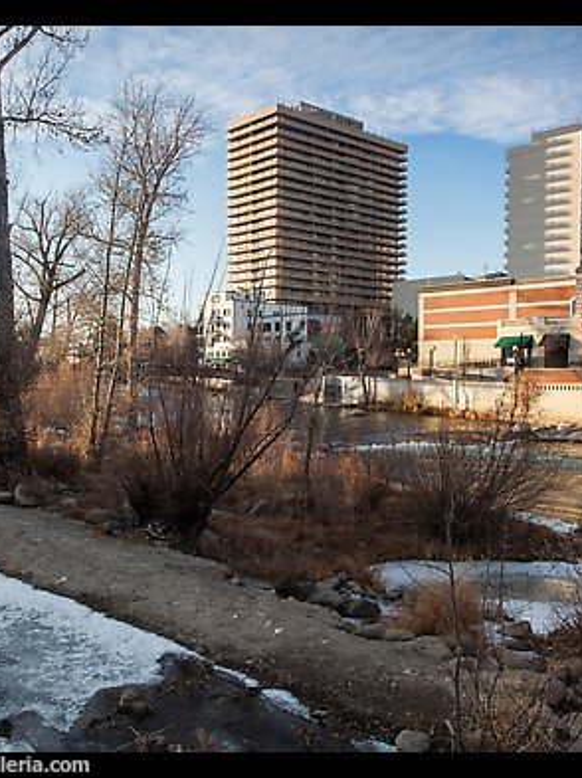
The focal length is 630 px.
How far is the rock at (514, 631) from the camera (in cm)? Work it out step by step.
Edges: (499, 630), (532, 630)
True size ≈ 30.2 cm
Size in the image = 532 − 499 = 33 px
Distance = focal length × true size / size in the image = 630 × 30.2 / 33 = 576.5 cm
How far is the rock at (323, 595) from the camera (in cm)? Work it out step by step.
Edges: (311, 591), (343, 602)
True size ≈ 35.9 cm
Size in the image = √((343 − 311)² + (602 − 591)²) = 34 px
Distance = focal length × true size / size in the image = 630 × 35.9 / 34 = 665.2 cm
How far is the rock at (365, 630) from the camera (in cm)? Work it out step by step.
Edges: (341, 627), (384, 629)
True size ≈ 37.5 cm
Size in the image = √((384 − 341)² + (629 − 627)²) = 43 px
Distance = focal length × true size / size in the image = 630 × 37.5 / 43 = 549.4 cm
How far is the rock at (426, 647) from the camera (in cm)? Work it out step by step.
Edges: (409, 641), (452, 657)
True size ≈ 37.6 cm
Size in the image = √((452 − 409)² + (657 − 641)²) = 46 px
Distance = focal length × true size / size in the image = 630 × 37.6 / 46 = 515.0 cm
